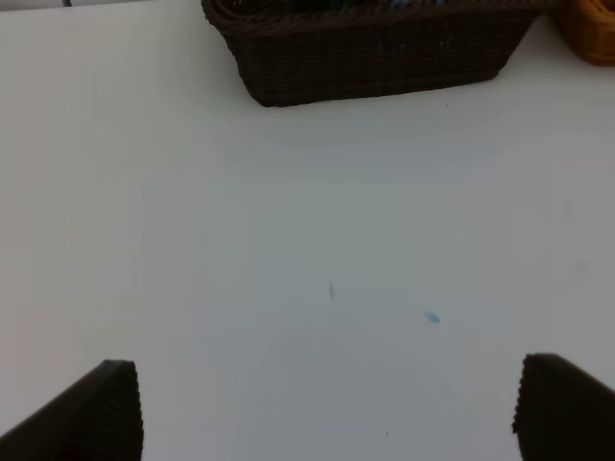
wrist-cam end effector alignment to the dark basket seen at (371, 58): Right 5.0 centimetres, up 1.7 centimetres.
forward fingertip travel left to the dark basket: 43.0 centimetres.
